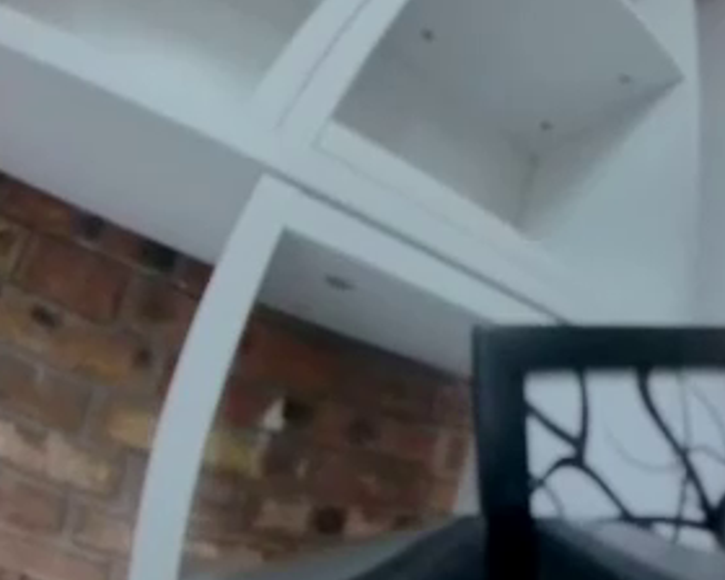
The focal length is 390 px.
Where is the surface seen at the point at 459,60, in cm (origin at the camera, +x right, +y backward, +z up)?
(9.6, -41.4, 26.7)

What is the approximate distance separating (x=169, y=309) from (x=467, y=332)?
1.077ft

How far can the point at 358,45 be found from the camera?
0.17 metres

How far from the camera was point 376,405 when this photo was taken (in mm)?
462

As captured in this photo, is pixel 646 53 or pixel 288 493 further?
pixel 288 493

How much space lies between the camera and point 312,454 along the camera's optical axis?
0.43m

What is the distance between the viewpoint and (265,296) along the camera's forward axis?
32.2 cm

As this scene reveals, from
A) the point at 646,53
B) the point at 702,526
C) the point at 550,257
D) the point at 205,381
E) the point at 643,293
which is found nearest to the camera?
the point at 702,526

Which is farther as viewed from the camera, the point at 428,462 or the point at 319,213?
the point at 428,462

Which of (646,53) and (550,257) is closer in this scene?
(550,257)

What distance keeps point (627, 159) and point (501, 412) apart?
0.36 metres

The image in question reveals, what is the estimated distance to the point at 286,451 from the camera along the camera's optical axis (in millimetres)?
426

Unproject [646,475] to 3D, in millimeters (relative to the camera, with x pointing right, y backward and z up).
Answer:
(80, -86, -56)

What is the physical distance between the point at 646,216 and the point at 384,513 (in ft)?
1.46

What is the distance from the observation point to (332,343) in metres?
0.46

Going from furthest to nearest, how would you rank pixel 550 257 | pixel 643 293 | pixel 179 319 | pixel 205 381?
pixel 179 319
pixel 643 293
pixel 550 257
pixel 205 381

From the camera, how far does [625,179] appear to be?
320 millimetres

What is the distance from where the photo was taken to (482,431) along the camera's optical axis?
103 mm

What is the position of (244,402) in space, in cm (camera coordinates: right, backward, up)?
(-12.9, -42.3, -11.6)

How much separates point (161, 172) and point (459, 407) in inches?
16.83

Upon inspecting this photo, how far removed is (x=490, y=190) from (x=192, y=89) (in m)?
0.39

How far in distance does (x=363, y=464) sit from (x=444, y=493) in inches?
4.70

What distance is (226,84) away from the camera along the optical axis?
0.38 m
